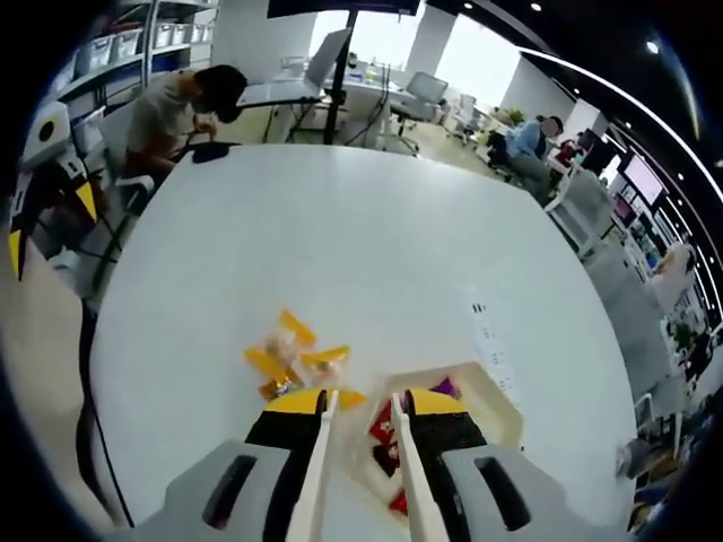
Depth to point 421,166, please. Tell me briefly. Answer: The range from the camera to point 421,166 is 594 mm.
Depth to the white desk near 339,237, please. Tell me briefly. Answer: The range from the camera to the white desk near 339,237 is 365 mm.
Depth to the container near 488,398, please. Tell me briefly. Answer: The range from the camera to the container near 488,398 is 239 mm.
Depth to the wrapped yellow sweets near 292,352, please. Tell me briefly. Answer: The range from the camera to the wrapped yellow sweets near 292,352 is 230 mm.
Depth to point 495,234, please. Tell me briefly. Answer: The range from the camera to point 495,234 is 481 mm.
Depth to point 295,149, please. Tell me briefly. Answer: The range from the camera to point 295,149 is 516 mm.
